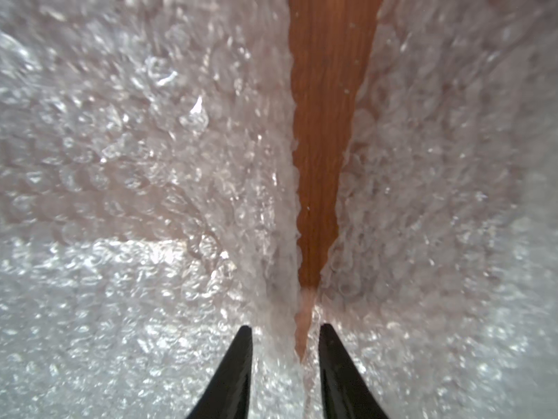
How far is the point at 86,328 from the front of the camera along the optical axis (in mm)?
115

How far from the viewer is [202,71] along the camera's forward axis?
0.240 feet

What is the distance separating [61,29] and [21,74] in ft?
0.065

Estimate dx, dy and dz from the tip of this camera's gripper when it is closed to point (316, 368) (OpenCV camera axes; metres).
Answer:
(0.010, 0.024, 0.022)

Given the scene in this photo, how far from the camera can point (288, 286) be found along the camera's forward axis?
0.101 metres

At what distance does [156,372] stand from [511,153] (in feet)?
0.579

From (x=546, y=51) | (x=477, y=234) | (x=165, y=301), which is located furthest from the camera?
(x=165, y=301)

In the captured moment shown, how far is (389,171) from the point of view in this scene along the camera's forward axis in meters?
0.081

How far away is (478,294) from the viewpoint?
95mm

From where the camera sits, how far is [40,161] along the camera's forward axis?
0.086 meters

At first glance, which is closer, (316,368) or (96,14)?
(96,14)

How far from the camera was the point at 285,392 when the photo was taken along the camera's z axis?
4.95 inches

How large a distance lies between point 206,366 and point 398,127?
13.3 centimetres

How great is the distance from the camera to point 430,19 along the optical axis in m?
0.064

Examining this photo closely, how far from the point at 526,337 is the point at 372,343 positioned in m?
0.068

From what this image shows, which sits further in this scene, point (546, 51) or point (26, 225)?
point (26, 225)

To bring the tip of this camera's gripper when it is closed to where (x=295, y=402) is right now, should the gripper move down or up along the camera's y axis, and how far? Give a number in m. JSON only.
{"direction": "down", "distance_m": 0.048}

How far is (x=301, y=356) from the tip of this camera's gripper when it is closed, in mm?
27

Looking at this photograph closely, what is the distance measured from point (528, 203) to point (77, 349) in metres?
0.204

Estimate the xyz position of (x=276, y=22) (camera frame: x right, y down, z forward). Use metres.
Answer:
(-0.001, -0.050, 0.067)

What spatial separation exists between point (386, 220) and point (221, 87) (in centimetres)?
7.2

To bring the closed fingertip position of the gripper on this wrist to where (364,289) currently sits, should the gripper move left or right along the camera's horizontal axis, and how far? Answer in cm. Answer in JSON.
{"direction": "right", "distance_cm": 2.7}

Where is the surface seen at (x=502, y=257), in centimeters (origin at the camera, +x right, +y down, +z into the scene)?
(8.9, 1.8, 8.9)

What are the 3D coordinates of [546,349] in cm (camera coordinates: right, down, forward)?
(12.4, 6.0, 10.4)

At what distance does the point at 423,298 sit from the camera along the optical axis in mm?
98

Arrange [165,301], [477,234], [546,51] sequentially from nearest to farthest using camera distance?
[546,51] → [477,234] → [165,301]
